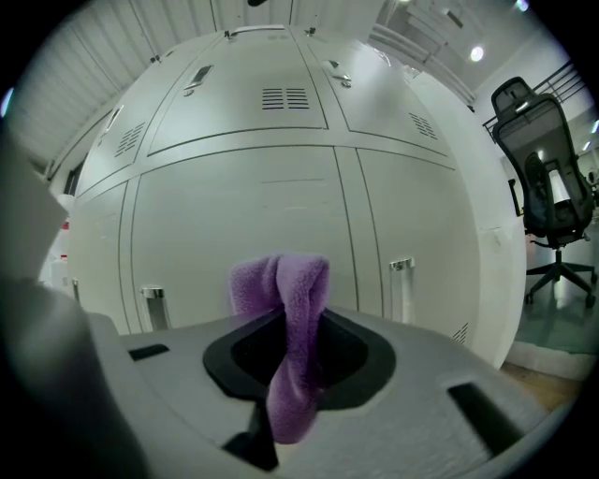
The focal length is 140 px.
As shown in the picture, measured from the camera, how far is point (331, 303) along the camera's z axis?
0.13 m

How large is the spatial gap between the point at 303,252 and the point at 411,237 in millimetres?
139

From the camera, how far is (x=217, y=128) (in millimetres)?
142

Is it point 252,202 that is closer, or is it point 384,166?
point 252,202

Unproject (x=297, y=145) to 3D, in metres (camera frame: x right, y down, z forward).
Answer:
(-0.005, -0.107, 0.150)

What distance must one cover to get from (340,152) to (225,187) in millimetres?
139

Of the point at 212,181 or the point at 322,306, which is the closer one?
the point at 322,306

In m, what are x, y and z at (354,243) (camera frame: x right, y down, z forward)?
(0.055, 0.008, 0.142)

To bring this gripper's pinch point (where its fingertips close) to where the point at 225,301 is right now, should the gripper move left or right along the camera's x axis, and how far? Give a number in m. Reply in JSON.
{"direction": "left", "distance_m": 0.066}

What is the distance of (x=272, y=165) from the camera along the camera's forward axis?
0.14 m

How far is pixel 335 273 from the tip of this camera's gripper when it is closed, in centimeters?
5.2

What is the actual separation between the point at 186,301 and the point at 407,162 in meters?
0.34

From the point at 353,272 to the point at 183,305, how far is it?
0.18 metres

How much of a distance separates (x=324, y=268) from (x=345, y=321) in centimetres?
3.7

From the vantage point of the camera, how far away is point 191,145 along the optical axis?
134mm

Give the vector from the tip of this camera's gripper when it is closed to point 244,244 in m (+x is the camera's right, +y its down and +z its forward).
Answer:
(-0.047, -0.045, 0.022)

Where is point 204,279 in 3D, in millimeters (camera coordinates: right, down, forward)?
(-94, 42, 119)

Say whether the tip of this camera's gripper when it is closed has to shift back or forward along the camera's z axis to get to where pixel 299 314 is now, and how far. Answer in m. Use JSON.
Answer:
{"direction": "back", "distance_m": 0.022}

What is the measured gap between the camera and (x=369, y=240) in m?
0.14

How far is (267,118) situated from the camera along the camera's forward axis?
5.96 inches

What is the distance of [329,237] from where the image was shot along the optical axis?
5.50 inches

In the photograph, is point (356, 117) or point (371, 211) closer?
point (371, 211)

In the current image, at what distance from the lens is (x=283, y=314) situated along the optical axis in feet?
0.30

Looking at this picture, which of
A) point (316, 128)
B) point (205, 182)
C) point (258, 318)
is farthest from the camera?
point (316, 128)

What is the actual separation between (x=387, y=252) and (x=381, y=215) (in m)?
0.04

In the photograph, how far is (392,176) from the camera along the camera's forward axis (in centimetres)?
16.2

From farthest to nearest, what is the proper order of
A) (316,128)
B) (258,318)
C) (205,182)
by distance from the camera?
(316,128) → (205,182) → (258,318)
